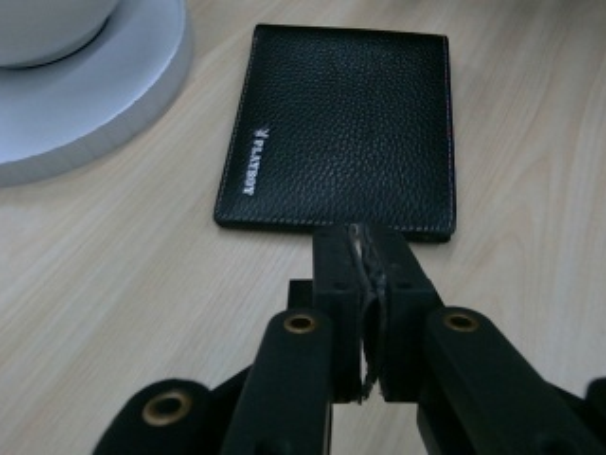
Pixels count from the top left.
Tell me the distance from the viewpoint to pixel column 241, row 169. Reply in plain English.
The camera is separated from pixel column 241, row 169 by 17.8 centimetres.

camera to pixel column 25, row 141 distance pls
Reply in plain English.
Seen from the camera, pixel column 25, row 141 lies at a depth of 18.8 centimetres.

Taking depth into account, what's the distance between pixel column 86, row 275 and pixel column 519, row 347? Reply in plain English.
Measured in 3D, the distance from pixel column 86, row 275 to pixel column 519, row 347 is 17.2 centimetres.

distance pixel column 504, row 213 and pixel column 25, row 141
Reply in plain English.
The actual distance between pixel column 504, row 213 and pixel column 25, row 141 is close to 21.5 centimetres.

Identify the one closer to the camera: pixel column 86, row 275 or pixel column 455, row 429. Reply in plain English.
Comparing pixel column 86, row 275 and pixel column 455, row 429, the smaller distance from the camera belongs to pixel column 455, row 429.

